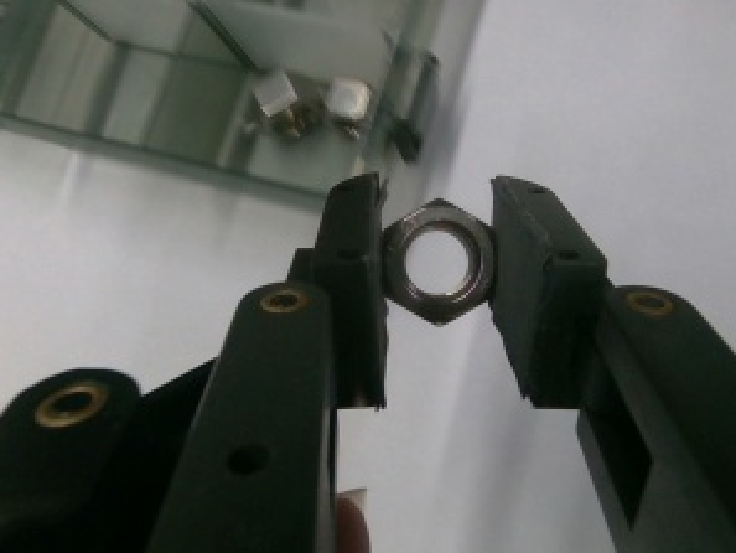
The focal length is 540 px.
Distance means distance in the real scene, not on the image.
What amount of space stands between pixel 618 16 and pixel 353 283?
0.497ft

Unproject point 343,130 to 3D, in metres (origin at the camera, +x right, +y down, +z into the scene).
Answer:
(-0.008, -0.050, 0.184)

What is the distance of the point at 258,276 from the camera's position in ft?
0.622

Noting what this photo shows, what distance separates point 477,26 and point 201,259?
0.414ft

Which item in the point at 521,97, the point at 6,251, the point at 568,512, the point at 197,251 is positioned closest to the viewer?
the point at 568,512

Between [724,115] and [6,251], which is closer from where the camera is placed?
[724,115]

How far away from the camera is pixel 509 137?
174 millimetres

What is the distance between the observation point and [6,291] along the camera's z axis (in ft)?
0.703

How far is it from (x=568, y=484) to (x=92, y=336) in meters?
0.170

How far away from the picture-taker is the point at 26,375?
8.14 inches

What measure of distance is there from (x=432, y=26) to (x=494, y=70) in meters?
0.028

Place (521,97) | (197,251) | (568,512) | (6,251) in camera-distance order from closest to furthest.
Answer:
(568,512) → (521,97) → (197,251) → (6,251)

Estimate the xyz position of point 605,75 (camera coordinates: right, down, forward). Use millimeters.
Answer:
(78, -66, 169)

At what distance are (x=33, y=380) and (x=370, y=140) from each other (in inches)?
6.15

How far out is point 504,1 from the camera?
0.182 meters

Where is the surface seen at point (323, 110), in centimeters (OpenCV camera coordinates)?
(-1.5, -5.9, 19.1)

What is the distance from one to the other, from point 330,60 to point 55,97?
12.0cm

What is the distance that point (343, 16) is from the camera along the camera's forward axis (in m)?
0.195

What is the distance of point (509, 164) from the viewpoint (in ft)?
0.568

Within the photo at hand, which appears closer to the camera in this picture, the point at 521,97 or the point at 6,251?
the point at 521,97

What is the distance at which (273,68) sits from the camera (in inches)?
7.60

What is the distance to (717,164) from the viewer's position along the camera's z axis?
157 millimetres

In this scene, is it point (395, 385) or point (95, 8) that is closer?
point (395, 385)
